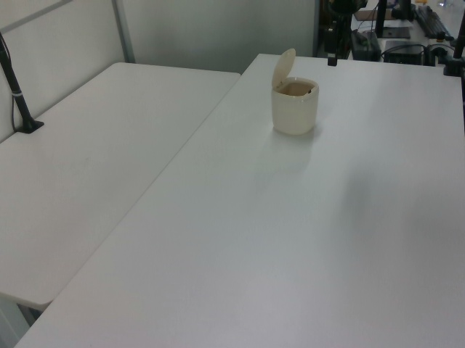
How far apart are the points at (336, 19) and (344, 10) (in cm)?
2.4
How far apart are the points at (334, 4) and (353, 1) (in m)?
0.040
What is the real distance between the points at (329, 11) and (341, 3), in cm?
3.1
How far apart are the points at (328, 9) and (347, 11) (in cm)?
4.3
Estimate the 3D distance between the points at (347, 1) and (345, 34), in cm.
11.0
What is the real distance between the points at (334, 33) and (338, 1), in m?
0.066
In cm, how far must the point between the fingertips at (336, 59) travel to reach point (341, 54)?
2.9
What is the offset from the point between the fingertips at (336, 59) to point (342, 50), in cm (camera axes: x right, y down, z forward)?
1.8, -2.5, 0.8
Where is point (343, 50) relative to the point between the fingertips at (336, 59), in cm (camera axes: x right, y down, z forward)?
1.9, -2.5, 0.7
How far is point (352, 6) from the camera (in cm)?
95.9
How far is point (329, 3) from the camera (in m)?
0.961
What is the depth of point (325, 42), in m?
0.989
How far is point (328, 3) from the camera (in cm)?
96.3
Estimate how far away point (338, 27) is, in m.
0.982
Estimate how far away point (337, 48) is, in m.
1.011
